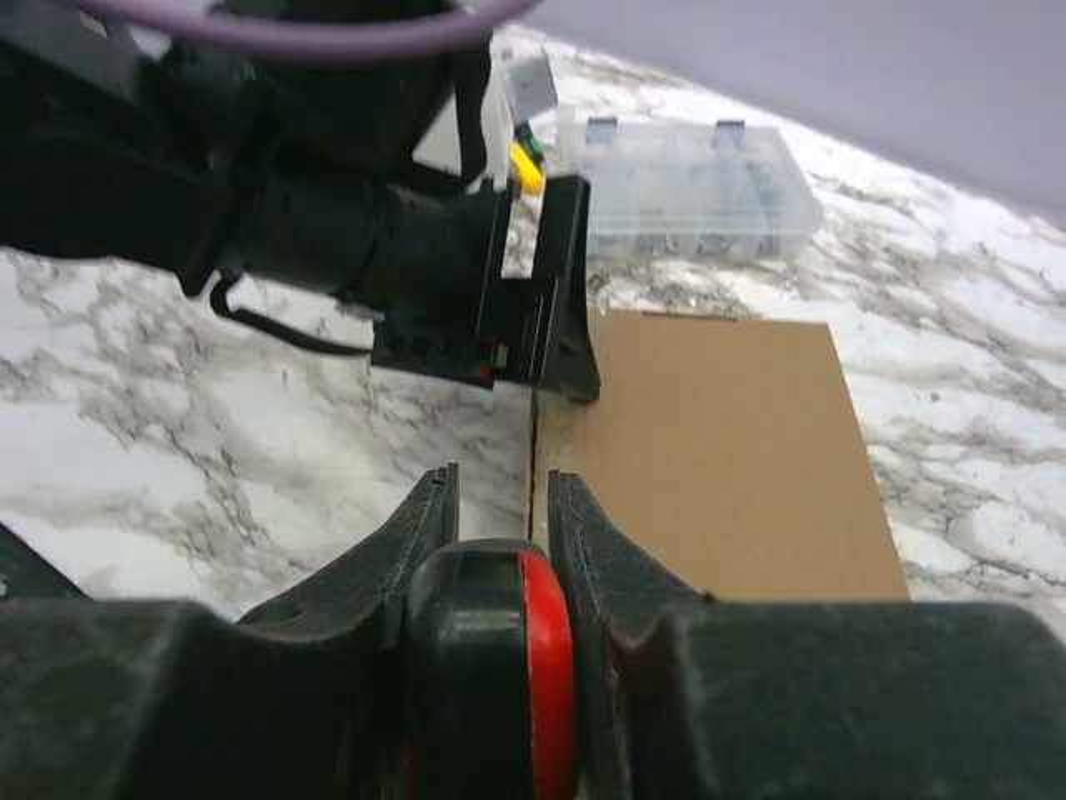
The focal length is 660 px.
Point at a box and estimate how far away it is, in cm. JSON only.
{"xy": [720, 449], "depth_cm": 35.0}
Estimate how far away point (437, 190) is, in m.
0.299
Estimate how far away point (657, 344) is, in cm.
39.4
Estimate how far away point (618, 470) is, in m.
0.339
